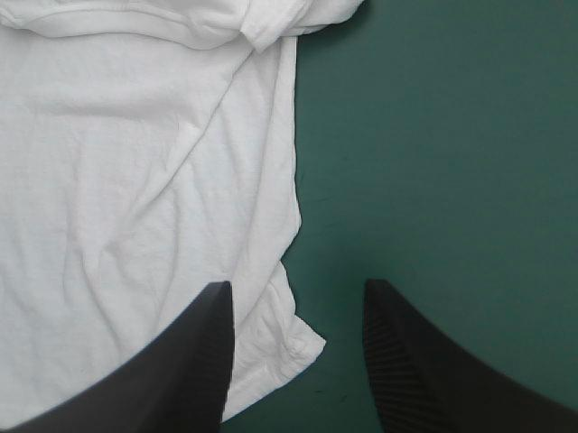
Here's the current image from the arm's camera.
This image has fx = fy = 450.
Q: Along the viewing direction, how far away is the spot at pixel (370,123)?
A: About 35.6 centimeters
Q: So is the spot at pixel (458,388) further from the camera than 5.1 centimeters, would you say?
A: Yes
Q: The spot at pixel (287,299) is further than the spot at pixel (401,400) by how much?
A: About 25.4 centimeters
